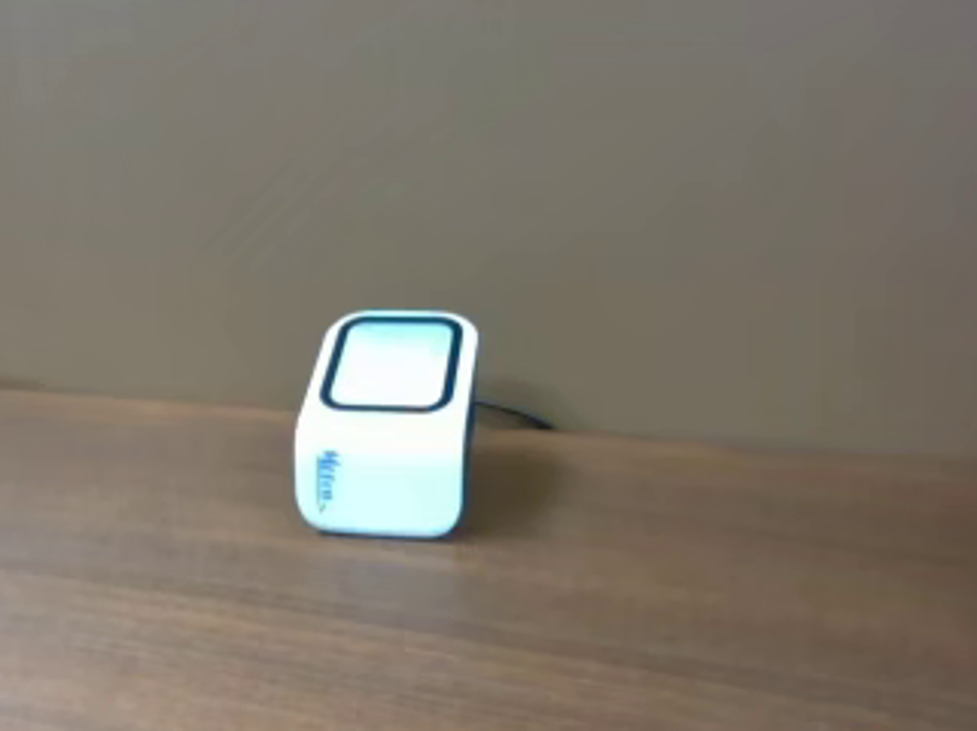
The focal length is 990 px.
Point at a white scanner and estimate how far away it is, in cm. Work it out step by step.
Location: (388, 406)
Edges: (300, 416), (470, 428)
Apparent size = √((470 - 300)² + (428 - 416)²) = 170 px
Real size ≈ 9.0 cm
Depth = focal length · real size / apparent size = 990 · 9.0 / 170 = 52.4 cm
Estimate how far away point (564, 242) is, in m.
0.593
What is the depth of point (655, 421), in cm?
62.1
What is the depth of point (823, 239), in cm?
54.5
